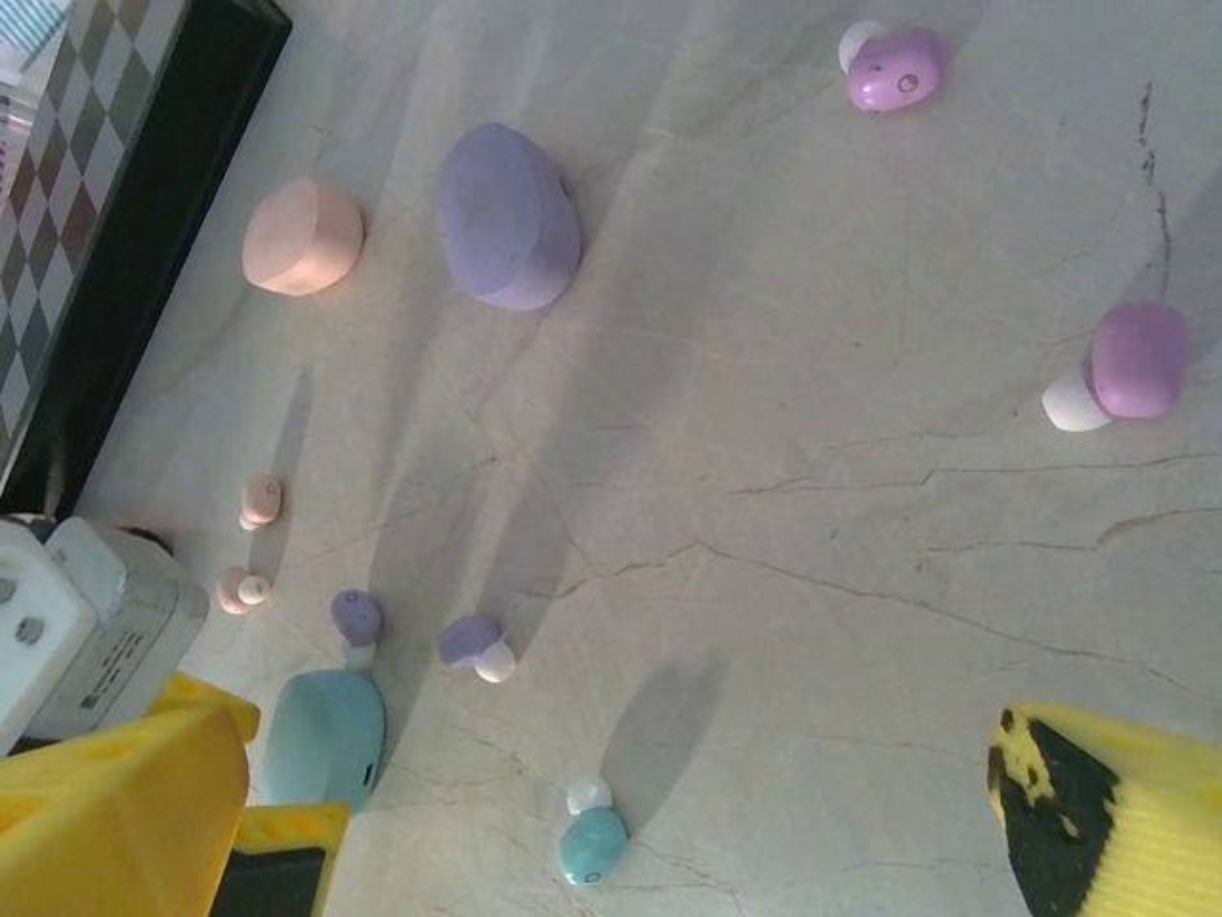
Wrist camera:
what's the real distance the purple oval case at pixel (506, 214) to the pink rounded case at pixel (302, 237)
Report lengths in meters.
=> It's about 0.117 meters.
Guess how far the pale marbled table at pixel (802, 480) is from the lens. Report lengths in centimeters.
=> I'd say 18.5 centimeters.
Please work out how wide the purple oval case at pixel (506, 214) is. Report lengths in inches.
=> 1.8 inches
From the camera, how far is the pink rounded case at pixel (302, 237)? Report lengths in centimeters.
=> Looks like 29.4 centimeters.
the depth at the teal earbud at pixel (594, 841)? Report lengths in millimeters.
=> Roughly 198 millimeters from the viewpoint.
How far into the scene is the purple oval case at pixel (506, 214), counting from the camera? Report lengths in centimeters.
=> Somewhere near 22.1 centimeters.
